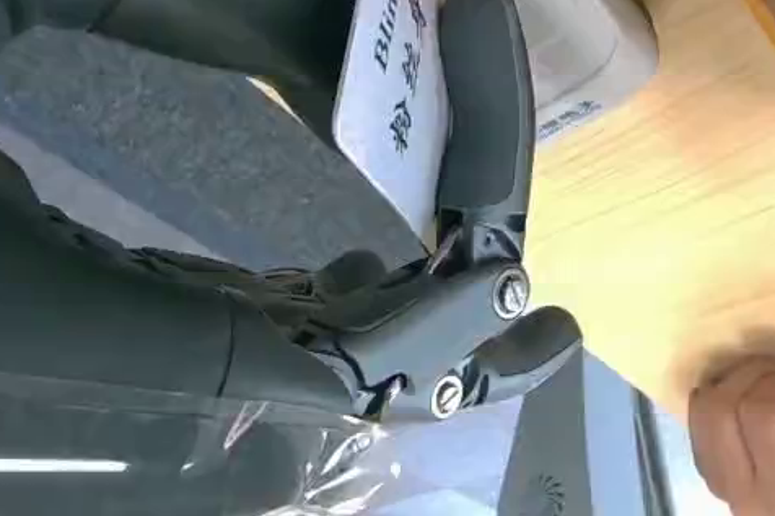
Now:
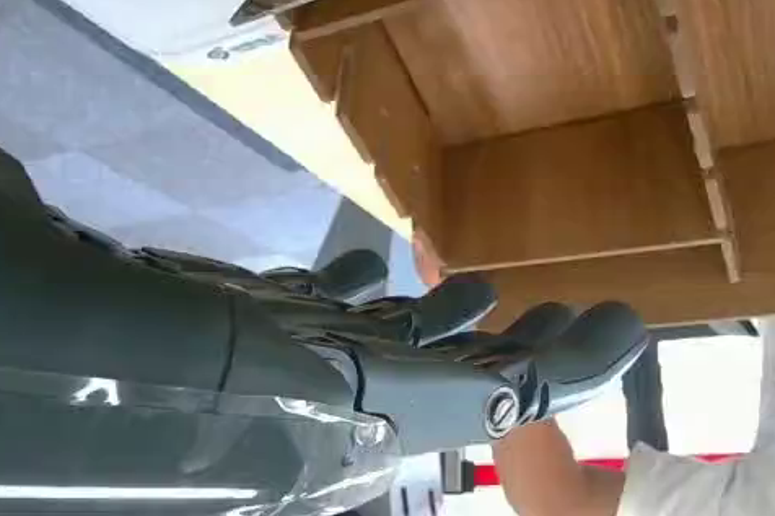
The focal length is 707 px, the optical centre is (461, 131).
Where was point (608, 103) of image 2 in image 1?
out of view
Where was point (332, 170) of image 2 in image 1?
[603, 333]
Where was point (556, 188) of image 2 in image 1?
out of view
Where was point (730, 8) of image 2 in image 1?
out of view
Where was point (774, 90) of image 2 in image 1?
out of view
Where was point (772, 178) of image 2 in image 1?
out of view
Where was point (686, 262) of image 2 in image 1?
out of view
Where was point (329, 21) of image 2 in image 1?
out of view
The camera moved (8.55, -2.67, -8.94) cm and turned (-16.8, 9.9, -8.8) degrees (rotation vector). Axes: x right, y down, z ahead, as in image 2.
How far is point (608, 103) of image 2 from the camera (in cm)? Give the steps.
Match in image 1: out of view, so can't triangulate
Estimated depth ≈ 25.6 cm
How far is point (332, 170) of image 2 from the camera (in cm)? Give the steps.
Match in image 1: (603, 333)
Lens distortion: small
Without the rotation = (603, 333) rotated by (16.8, -9.9, 8.8) degrees = (460, 128)
Disparity in x = 460 − 332 = 128 px
Pixels from centre = 460 − 461 = -1 px
Depth = (focal length × move right − pixels from centre × move ahead) / disparity = (707 × 8.55 − (-1) × (-8.94)) / 128 = (6044.85 − 8.94) / 128 = 6035.91 / 128 = 47.2 cm
